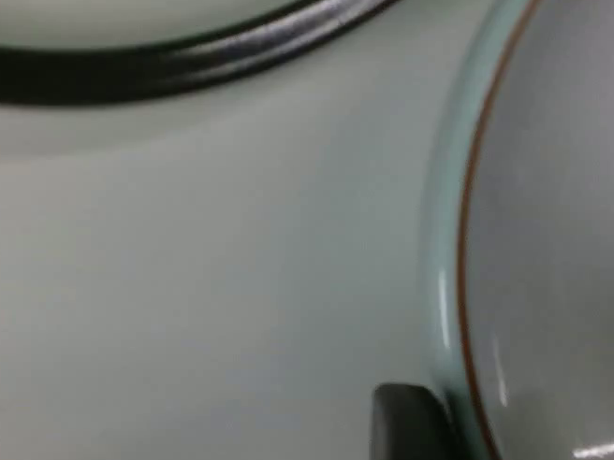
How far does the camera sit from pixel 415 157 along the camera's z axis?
6.00 inches

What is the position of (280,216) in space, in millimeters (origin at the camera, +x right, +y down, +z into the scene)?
(-5, -2, 144)

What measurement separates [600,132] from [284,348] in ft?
0.220

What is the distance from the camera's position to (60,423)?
13.4 centimetres

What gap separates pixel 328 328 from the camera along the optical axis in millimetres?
148

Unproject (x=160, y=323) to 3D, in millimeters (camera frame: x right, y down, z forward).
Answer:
(-24, 15, 138)

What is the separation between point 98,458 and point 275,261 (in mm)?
44

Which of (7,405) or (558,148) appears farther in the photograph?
(558,148)

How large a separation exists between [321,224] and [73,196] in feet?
0.139

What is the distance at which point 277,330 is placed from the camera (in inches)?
5.70

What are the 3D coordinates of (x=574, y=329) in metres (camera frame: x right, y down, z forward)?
(0.047, 0.018, 0.156)

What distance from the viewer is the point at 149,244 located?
0.137 meters

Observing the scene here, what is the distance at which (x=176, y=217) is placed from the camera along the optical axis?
139 millimetres

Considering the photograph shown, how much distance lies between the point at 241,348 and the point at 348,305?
2.0 cm

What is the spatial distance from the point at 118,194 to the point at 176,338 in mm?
26

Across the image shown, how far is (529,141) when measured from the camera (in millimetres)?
151

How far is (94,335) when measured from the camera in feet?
0.443

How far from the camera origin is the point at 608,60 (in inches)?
6.03
